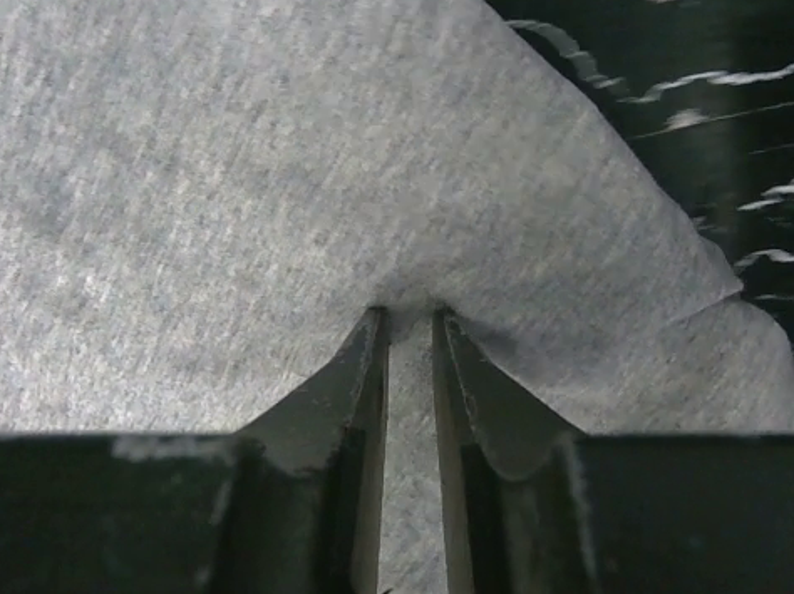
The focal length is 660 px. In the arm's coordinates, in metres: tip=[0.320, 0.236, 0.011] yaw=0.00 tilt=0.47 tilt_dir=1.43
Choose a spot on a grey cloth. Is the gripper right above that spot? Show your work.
Grey cloth: at (198, 116)
Where the gripper would land: (410, 321)
Error right in the picture ≈ -0.040 m
Error up in the picture ≈ 0.048 m
Picture right, in the arm's axes = (cos(yaw), sin(yaw)) = (cos(0.00), sin(0.00)) = (1.000, 0.000)
Picture up, in the arm's axes = (-sin(yaw), cos(yaw)) = (0.000, 1.000)
Move = error right × picture right + error up × picture up = -0.040 × (1.000, 0.000) + 0.048 × (0.000, 1.000) = (-0.040, 0.048) m
Goal = tip + move = (0.320, 0.236) + (-0.040, 0.048) = (0.280, 0.284) m
Length of the move = √((-0.040)² + 0.048²) = 0.062 m
Lined up (within 0.02 m)? 0.062 ≥ 0.02, so no
